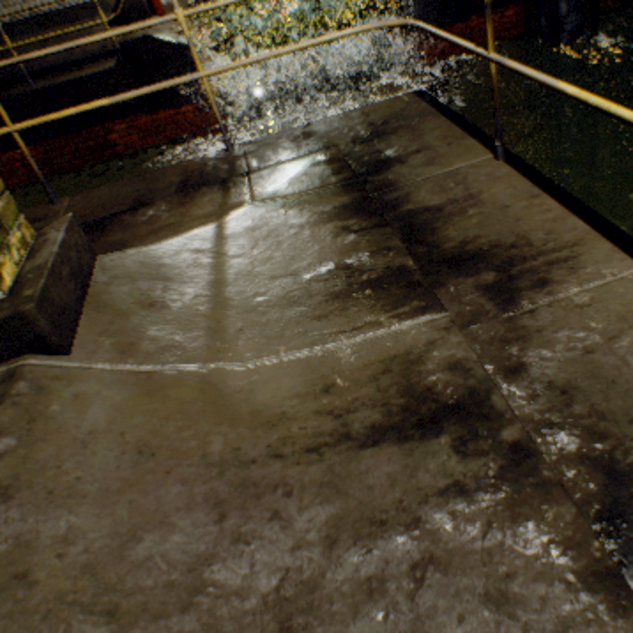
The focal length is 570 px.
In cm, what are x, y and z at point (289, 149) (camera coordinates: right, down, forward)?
(-17, -115, 382)

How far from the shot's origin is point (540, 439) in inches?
62.2

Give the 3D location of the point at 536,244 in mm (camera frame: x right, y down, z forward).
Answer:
(926, -303, 2266)

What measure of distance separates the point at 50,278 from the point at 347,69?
7.90 m

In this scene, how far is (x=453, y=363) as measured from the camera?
174 centimetres

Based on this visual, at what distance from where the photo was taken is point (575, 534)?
1.25 m

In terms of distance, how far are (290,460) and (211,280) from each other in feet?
3.21

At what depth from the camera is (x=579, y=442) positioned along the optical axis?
5.04 feet

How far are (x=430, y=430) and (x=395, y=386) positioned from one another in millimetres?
203

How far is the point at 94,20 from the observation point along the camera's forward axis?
30.4 feet

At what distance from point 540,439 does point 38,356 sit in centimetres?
148

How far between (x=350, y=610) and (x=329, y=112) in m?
8.70

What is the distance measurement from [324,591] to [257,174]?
2525 mm

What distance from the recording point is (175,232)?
111 inches

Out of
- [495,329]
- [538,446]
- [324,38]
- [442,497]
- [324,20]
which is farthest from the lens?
[324,20]

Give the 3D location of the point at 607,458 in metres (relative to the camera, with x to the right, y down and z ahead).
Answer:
(0.78, 0.38, 1.48)

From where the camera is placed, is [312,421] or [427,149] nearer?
[312,421]

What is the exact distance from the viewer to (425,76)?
8697 mm

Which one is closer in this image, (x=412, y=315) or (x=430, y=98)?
(x=412, y=315)

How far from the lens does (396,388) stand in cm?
171

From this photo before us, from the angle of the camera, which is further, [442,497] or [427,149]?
[427,149]

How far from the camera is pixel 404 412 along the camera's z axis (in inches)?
64.3

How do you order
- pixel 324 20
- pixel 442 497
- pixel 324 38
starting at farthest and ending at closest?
1. pixel 324 20
2. pixel 324 38
3. pixel 442 497
